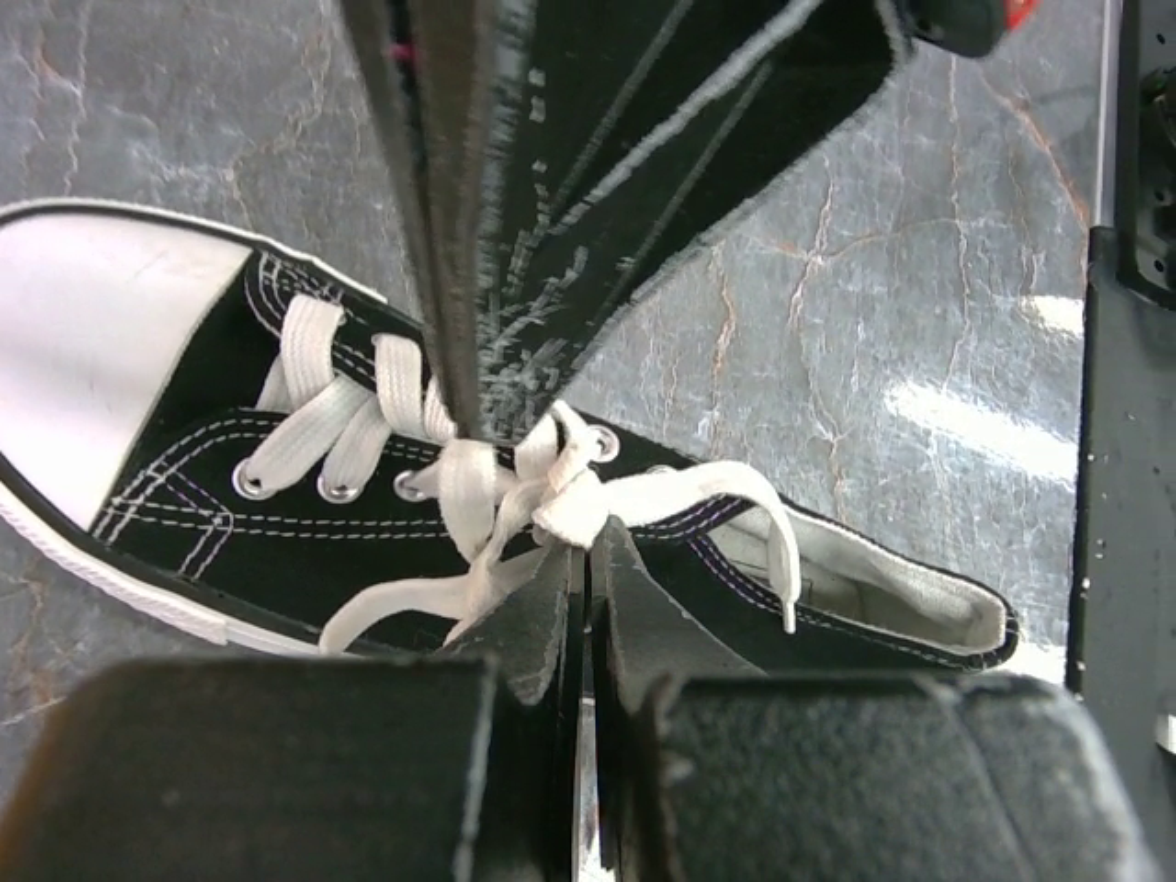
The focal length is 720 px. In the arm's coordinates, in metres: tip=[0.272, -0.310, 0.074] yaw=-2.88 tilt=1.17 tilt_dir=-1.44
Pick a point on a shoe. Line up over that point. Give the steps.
Shoe: at (230, 449)
Spot straight below the gripper: (530, 566)
Gap right in the picture ≈ -0.073 m
Gap up in the picture ≈ 0.017 m
Picture right, in the arm's axes = (cos(yaw), sin(yaw)) = (cos(-2.88), sin(-2.88)) = (-0.966, -0.259)
Picture up, in the arm's axes = (-sin(yaw), cos(yaw)) = (0.259, -0.966)
Move = gap right × picture right + gap up × picture up = -0.073 × (-0.966, -0.259) + 0.017 × (0.259, -0.966) = (0.075, 0.002) m
Target = tip + move = (0.272, -0.310) + (0.075, 0.002) = (0.347, -0.308) m
Distance to move = √(0.075² + 0.002²) = 0.075 m
Already lined up (within 0.02 m)? 0.075 ≥ 0.02, so no
